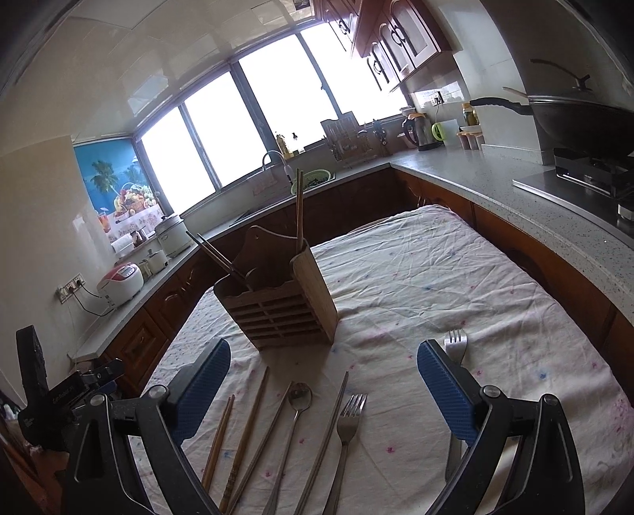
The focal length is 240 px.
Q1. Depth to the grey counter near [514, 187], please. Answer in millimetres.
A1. Somewhere near 404 millimetres.

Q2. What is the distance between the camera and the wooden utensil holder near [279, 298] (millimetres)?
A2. 322 millimetres or so.

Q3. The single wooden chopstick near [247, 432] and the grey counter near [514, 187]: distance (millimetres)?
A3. My estimate is 684 millimetres.

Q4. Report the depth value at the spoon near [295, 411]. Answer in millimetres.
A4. I'd estimate 264 millimetres.

